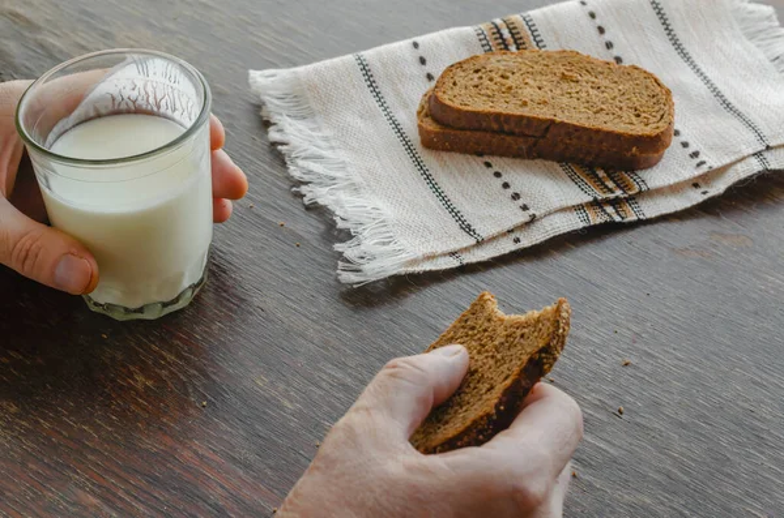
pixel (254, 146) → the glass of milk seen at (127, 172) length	148 mm
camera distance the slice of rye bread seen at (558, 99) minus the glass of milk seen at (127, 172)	146 mm
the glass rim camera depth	473 mm
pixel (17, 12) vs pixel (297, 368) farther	Pixel (17, 12)
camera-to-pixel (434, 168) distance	617 mm
